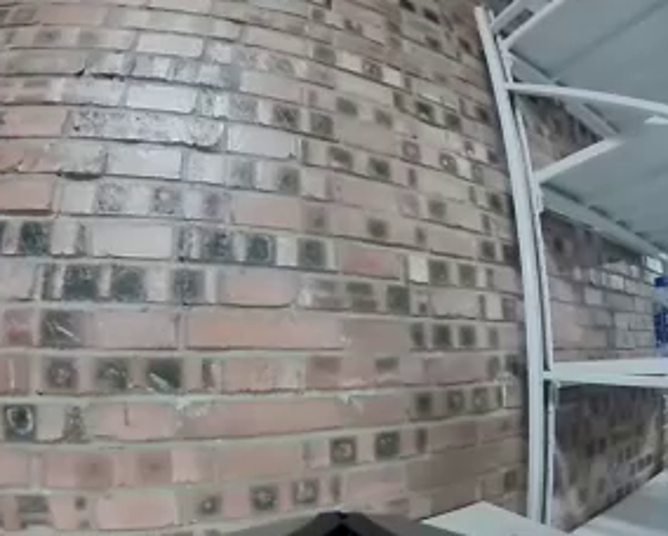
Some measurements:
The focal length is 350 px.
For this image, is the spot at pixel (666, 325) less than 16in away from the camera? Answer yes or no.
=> No.
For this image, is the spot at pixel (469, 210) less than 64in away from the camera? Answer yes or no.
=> Yes.
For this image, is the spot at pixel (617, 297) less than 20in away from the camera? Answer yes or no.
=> No.
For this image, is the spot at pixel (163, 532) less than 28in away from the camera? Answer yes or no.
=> Yes.
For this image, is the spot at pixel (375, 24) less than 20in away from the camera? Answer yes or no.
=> No.
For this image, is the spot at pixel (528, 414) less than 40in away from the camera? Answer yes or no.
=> Yes.
